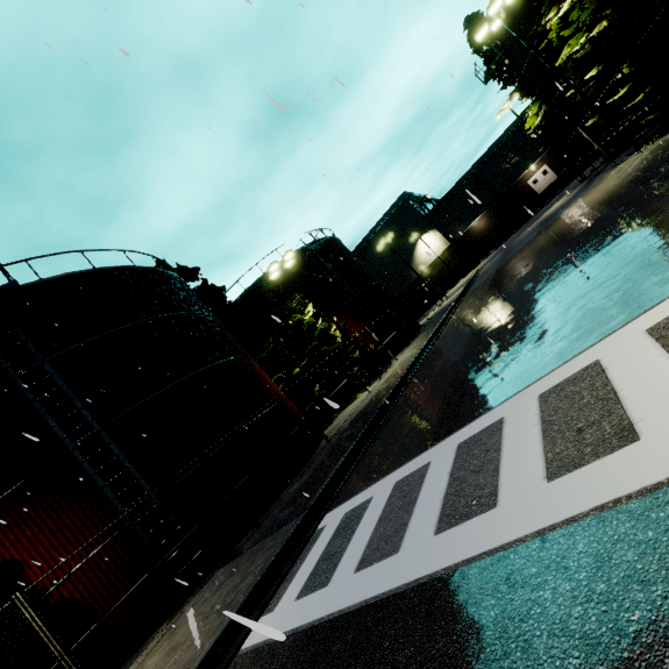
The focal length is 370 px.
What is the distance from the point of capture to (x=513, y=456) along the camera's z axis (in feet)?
13.7

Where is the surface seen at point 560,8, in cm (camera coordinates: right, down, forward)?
(1147, -1650, 1878)

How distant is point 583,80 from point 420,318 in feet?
135

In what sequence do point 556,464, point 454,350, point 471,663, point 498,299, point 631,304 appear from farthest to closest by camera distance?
point 498,299 > point 454,350 > point 631,304 > point 556,464 > point 471,663

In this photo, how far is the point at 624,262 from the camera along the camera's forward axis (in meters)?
6.76

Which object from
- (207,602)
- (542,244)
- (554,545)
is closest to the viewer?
(554,545)

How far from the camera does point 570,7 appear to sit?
668 inches

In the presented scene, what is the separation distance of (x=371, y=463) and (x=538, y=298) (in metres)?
5.97

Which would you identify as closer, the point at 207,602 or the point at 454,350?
the point at 207,602

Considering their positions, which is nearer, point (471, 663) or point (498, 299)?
point (471, 663)

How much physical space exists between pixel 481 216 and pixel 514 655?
62638 mm

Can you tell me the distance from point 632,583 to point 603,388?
234 cm

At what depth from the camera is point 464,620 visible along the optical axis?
2.79 m

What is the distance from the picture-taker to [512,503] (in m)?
3.51

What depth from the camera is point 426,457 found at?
6228mm

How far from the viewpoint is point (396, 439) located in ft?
28.7

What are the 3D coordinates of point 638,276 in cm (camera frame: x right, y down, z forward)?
(472, -90, 573)

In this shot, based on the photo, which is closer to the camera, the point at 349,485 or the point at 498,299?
the point at 349,485

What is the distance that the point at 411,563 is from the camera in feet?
13.0

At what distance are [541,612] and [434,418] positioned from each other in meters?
5.45

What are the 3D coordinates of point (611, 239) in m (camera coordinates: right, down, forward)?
(6.65, -2.28, 8.86)

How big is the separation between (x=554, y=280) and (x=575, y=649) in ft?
31.2

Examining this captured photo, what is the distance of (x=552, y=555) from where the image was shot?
2675mm
